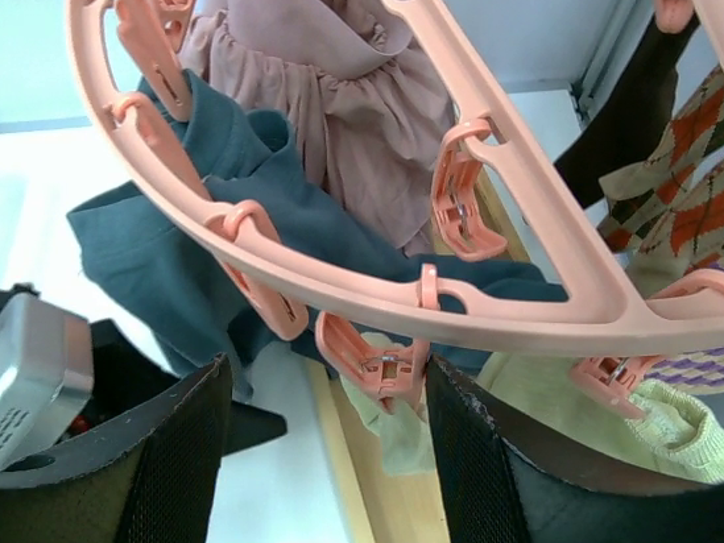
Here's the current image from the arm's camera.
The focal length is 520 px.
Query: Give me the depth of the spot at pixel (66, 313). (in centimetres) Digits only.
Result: 16.3
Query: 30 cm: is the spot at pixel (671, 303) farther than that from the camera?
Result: no
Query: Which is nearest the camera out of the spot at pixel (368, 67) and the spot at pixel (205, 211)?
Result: spot at pixel (205, 211)
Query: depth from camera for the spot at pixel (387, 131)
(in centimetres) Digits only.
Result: 36.6
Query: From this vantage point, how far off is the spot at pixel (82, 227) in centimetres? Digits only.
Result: 24.3
